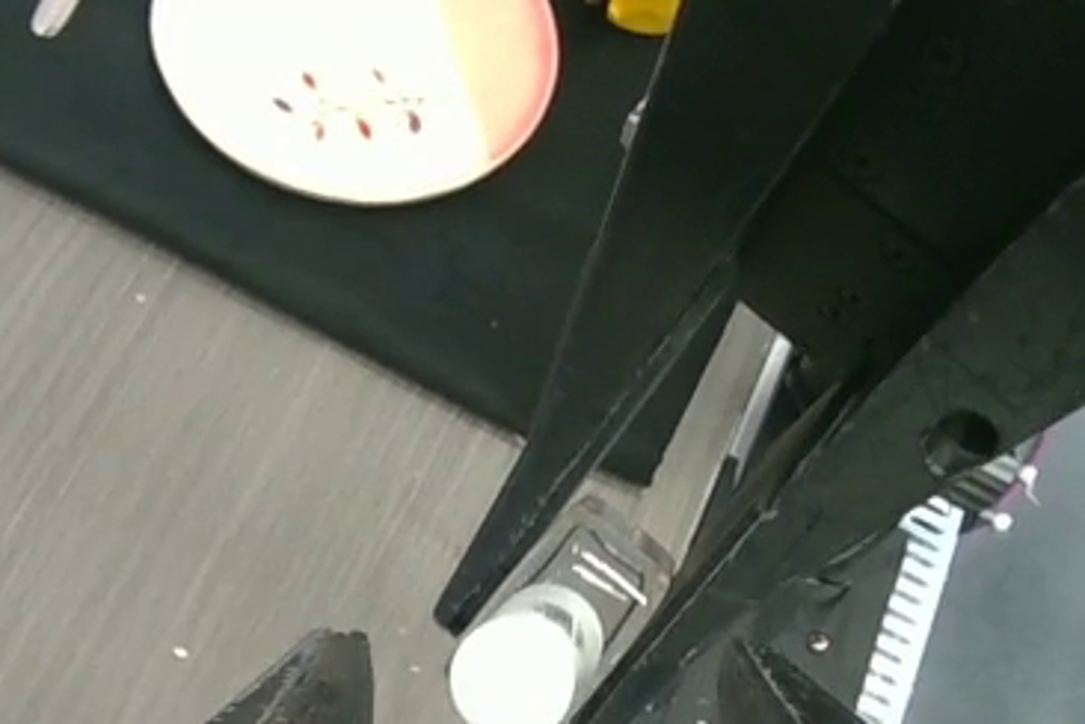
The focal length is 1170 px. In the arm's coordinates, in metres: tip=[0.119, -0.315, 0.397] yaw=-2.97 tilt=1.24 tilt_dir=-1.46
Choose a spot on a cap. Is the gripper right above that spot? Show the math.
Cap: at (526, 672)
Spot straight below the gripper: (545, 647)
Offset right in the image ≈ -0.004 m
Offset up in the image ≈ -0.004 m
Image right, in the arm's axes = (cos(yaw), sin(yaw)) = (cos(-2.97), sin(-2.97)) = (-0.985, -0.171)
Image up, in the arm's axes = (-sin(yaw), cos(yaw)) = (0.171, -0.985)
Move = offset right · image right + offset up · image up = -0.004 · (-0.985, -0.171) + (-0.004) · (0.171, -0.985) = (0.003, 0.005) m
New position = tip + move = (0.119, -0.315) + (0.003, 0.005) = (0.122, -0.310) m
Length of the move = √(0.003² + 0.005²) = 0.006 m
Lined up (within 0.02 m)? 0.006 < 0.02, so yes
